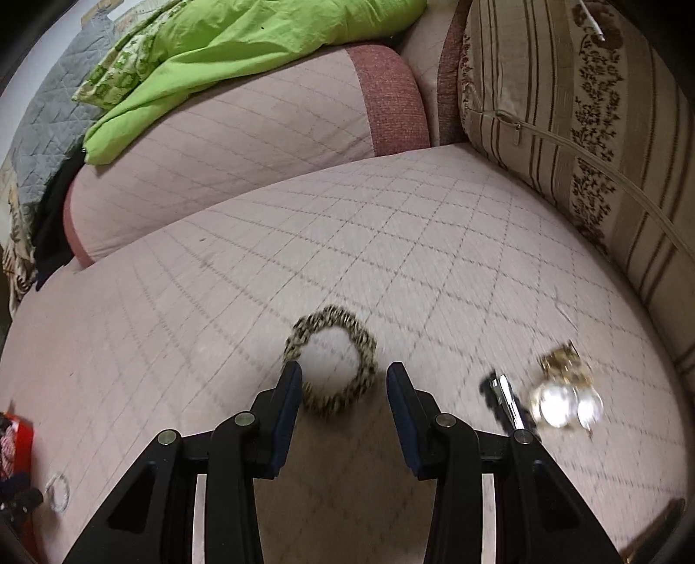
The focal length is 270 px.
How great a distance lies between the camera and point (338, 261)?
0.20 meters

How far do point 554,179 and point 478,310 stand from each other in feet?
0.61

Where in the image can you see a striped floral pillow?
(587, 130)

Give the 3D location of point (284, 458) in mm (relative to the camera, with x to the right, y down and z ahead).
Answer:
(-19, 51, 73)

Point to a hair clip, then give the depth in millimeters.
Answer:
(506, 399), 106 millimeters

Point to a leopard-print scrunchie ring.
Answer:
[332,362]

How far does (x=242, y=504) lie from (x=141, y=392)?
17.8 centimetres

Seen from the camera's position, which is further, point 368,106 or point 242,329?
point 368,106

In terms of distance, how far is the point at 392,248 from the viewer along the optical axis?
200mm

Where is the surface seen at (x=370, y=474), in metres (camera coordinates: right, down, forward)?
(0.013, 0.083, 0.107)

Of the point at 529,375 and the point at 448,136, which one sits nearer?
the point at 529,375

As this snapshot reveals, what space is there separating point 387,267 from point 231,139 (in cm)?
31.7

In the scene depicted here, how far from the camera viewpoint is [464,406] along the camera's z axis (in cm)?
11.8

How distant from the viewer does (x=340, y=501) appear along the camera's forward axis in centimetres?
10.0

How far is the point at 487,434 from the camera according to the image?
0.232 feet

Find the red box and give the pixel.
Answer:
[17,433]

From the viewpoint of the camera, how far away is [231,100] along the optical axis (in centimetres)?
29.0

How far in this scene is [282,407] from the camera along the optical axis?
0.278ft

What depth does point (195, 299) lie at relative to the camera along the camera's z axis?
0.21 metres

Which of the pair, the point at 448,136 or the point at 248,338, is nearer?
the point at 248,338

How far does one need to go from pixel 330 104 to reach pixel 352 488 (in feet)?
1.38

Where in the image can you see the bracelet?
(58, 490)

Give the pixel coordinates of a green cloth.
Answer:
(226, 47)
